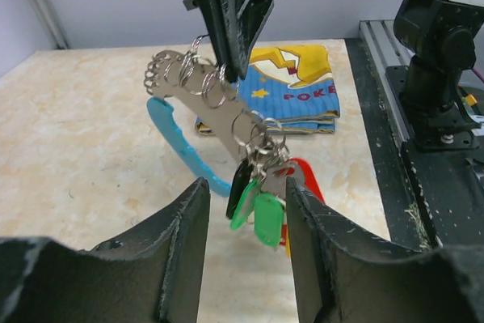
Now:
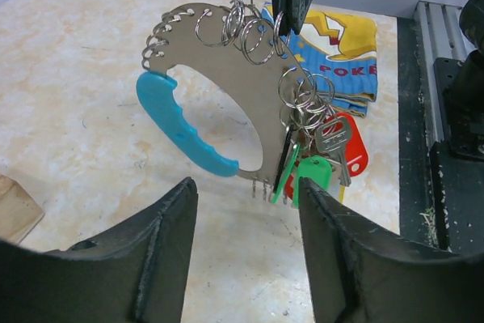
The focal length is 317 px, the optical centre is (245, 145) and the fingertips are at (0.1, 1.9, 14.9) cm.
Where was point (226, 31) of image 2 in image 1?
[182, 80]
